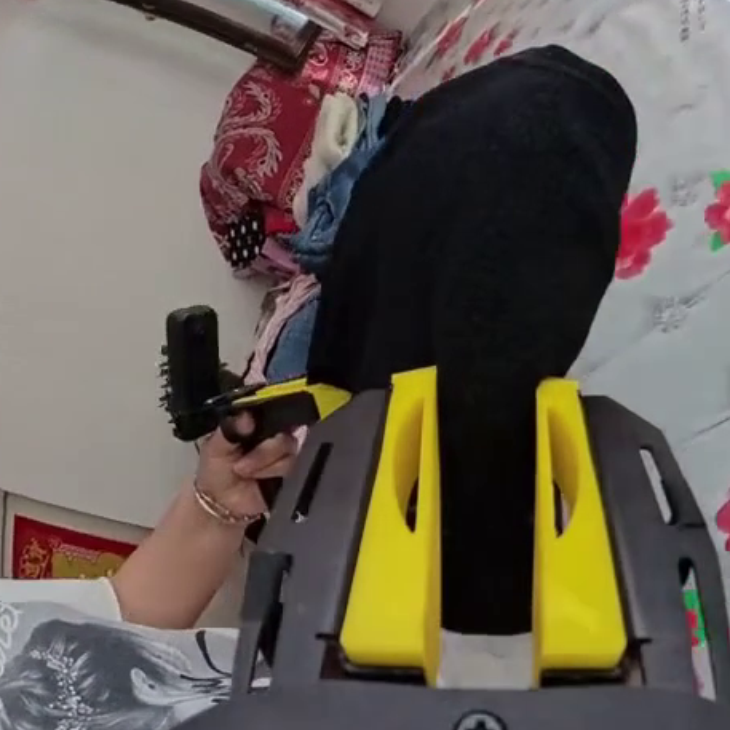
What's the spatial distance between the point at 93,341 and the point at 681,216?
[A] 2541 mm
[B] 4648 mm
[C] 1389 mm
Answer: A
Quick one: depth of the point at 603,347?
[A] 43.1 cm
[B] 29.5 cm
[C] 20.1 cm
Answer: A
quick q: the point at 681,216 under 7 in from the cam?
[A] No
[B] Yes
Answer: A
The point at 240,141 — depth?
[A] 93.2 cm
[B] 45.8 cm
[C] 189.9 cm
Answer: C
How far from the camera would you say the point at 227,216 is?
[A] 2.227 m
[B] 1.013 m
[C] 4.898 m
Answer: A
